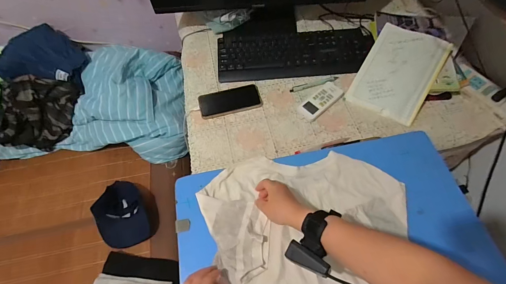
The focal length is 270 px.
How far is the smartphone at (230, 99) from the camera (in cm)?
72.4
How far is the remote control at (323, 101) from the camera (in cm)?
71.8
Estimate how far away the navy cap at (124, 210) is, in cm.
91.1
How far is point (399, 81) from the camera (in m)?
0.70
